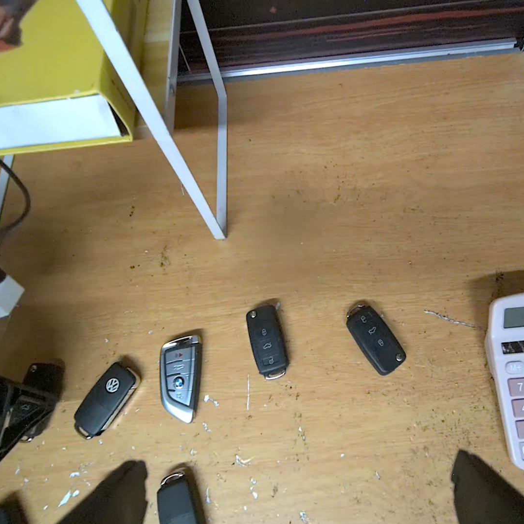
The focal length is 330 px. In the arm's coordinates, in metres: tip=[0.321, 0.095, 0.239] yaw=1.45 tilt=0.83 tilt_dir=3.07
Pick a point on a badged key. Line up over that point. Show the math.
Badged key: pixel (107, 400)
Spot straight below the gripper: (304, 439)
Offset right in the image ≈ -0.191 m
Offset up in the image ≈ 0.031 m
Image right, in the arm's axes = (cos(yaw), sin(yaw)) = (cos(1.45), sin(1.45)) = (0.121, 0.993)
Image up, in the arm's axes = (-sin(yaw), cos(yaw)) = (-0.993, 0.121)
Move = offset right × image right + offset up × image up = -0.191 × (0.121, 0.993) + 0.031 × (-0.993, 0.121) = (-0.054, -0.186) m
Goal = tip + move = (0.321, 0.095) + (-0.054, -0.186) = (0.267, -0.091) m
Distance to move = √((-0.054)² + (-0.186)²) = 0.194 m
Lined up before the move (within 0.02 m)? 0.194 ≥ 0.02, so no
